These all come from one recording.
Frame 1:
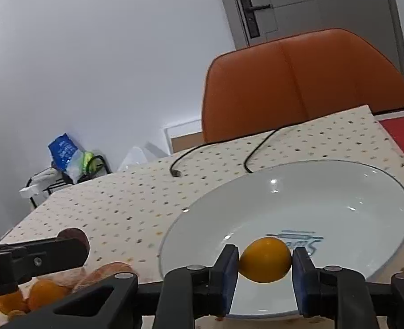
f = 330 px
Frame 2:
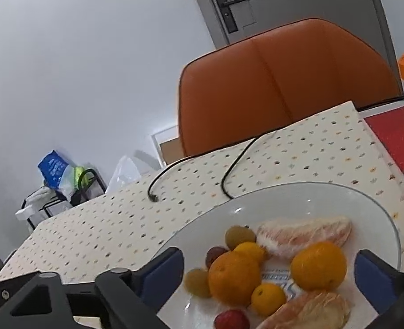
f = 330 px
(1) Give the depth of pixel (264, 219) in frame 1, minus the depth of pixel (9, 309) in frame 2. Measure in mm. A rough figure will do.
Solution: 249 mm
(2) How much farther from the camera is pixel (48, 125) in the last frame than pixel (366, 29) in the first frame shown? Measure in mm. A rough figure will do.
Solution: 539 mm
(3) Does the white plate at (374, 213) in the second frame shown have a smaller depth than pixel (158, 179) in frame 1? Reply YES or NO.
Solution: YES
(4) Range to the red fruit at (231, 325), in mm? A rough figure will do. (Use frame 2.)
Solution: approximately 204 mm
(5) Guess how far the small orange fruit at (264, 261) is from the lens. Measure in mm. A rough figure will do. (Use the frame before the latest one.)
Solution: approximately 124 mm
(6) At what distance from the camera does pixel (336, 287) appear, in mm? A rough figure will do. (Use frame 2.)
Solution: approximately 200 mm
